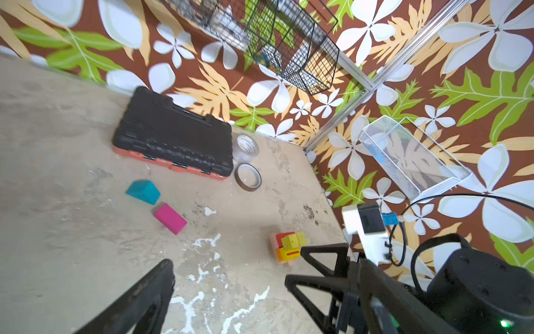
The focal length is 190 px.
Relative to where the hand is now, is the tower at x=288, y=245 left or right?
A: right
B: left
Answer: A
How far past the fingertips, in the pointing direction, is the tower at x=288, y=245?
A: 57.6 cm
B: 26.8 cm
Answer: B
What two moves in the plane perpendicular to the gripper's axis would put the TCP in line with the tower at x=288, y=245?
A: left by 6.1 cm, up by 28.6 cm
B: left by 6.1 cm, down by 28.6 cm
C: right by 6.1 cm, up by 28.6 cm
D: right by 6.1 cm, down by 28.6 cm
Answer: D
